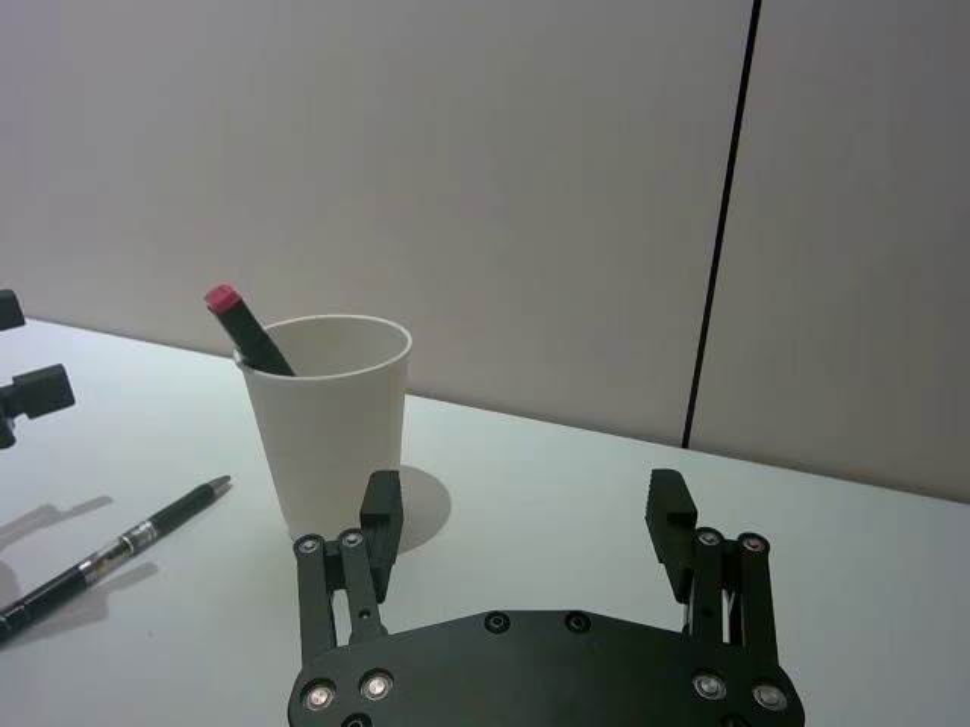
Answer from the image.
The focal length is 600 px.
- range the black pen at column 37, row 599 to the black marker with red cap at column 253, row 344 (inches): 6.4
